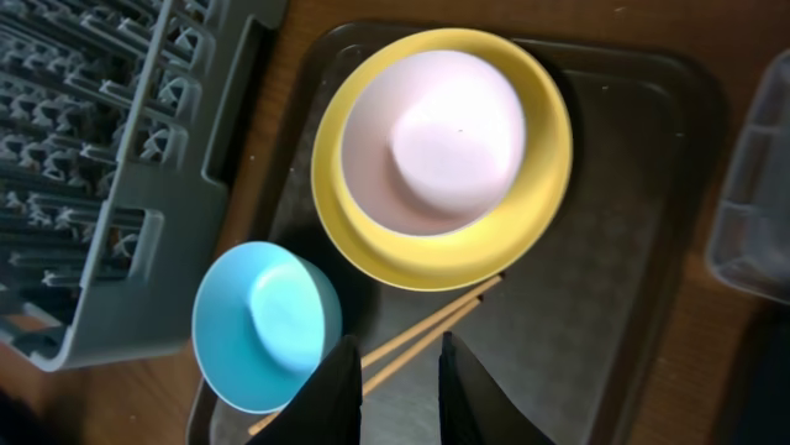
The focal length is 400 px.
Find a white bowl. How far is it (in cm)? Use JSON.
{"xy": [435, 134], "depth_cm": 29.6}
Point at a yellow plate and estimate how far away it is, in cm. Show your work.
Location: (432, 263)
Endpoints: (345, 255), (537, 63)
Span in the image = sqrt((537 - 345)^2 + (255 - 63)^2) = 272 px
Real span ≈ 18.6 cm
Depth = focal length * real span / span in the image = 400 * 18.6 / 272 = 27.4 cm
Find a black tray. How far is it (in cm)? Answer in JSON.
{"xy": [561, 331], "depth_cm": 25.2}
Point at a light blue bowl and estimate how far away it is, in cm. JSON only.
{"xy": [267, 320], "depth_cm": 33.5}
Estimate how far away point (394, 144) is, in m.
0.31
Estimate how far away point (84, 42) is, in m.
0.44
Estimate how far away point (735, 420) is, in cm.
21.5
